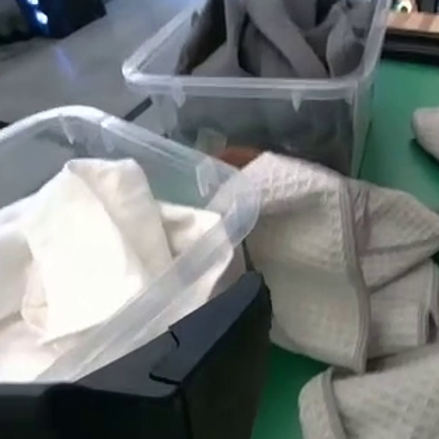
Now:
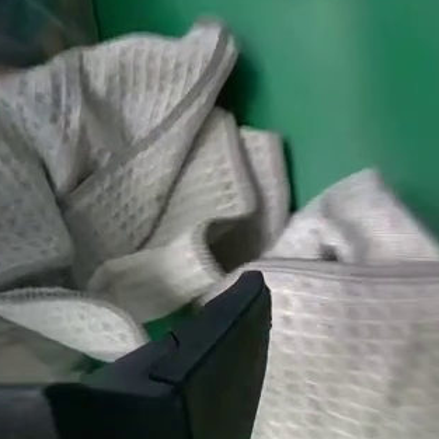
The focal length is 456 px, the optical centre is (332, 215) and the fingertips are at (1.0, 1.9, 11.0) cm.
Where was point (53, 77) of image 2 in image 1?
[359, 188]
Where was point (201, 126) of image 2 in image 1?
[421, 261]
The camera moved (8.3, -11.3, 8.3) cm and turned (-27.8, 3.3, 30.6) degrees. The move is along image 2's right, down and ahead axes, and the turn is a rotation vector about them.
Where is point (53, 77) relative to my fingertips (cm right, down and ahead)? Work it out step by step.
Match in image 1: (359, 188)
Lens distortion: small
Without the rotation = (359, 188) rotated by (27.8, -3.3, -30.6) degrees = (250, -54)
Disparity in x = 250 - 53 = 197 px
Pixels from centre = 250 - 332 = -82 px
Depth = (focal length × move right - pixels from centre × move ahead) / disparity = (456 × 8.3 - (-82) × 8.3) / 197 = (3784.8 - (-680.6)) / 197 = 4465.4 / 197 = 22.7 cm
Right of the camera ≈ -14.1 cm
Down from the camera ≈ -6.9 cm
Offset = (right, down, depth) - fingertips = (-14.1, -6.9, 22.7) - (1.0, 1.9, 11.0) = (-15.1, -8.8, 11.7) cm
Between the fingers? no
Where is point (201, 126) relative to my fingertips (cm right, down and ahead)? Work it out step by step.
Match in image 1: (421, 261)
Lens distortion: small
Without the rotation = (421, 261) rotated by (27.8, -3.3, -30.6) degrees = (352, -9)
Disparity in x = 352 - 201 = 151 px
Pixels from centre = 352 - 332 = 20 px
Depth = (focal length × move right - pixels from centre × move ahead) / disparity = (456 × 8.3 - 20 × 8.3) / 151 = (3784.8 - 166) / 151 = 3618.8 / 151 = 24.0 cm
Right of the camera = (x - centre x) × depth / focal length = (201 - 332) × 24.0 / 456 = -6.9 cm
Down from the camera = (y - centre y) × depth / focal length = (126 - 215) × 24.0 / 456 = -4.7 cm
Offset = (right, down, depth) - fingertips = (-6.9, -4.7, 24.0) - (1.0, 1.9, 11.0) = (-7.9, -6.6, 13.0) cm
Between the fingers? no
